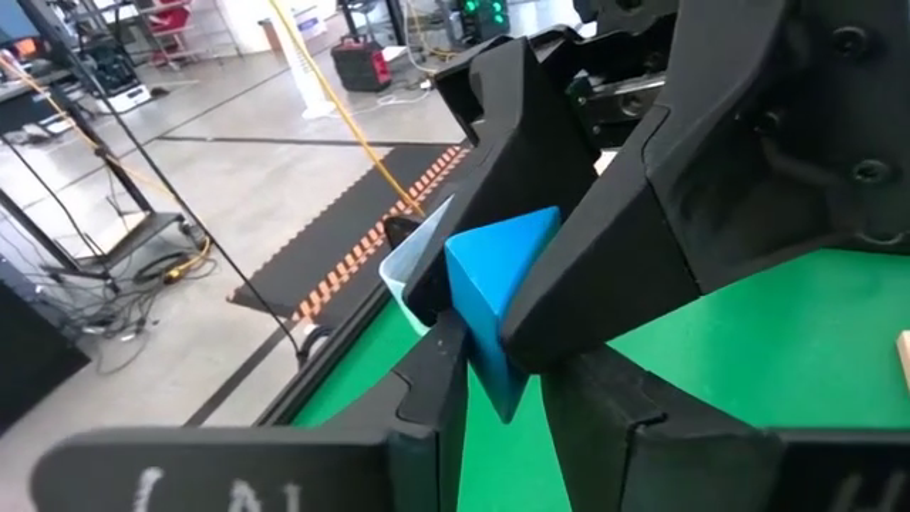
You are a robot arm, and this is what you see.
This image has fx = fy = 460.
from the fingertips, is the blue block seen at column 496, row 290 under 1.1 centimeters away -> no
